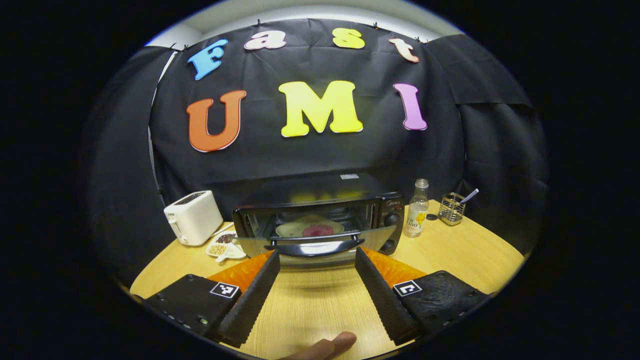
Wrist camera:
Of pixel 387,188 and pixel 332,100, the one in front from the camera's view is pixel 387,188.
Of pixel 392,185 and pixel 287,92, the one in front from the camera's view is pixel 287,92.
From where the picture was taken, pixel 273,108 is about 54.1cm away.
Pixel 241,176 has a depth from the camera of 57.2cm.
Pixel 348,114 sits 57.0cm from the camera.
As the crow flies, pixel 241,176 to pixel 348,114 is 50.4cm.
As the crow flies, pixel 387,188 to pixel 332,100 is 46.8cm.
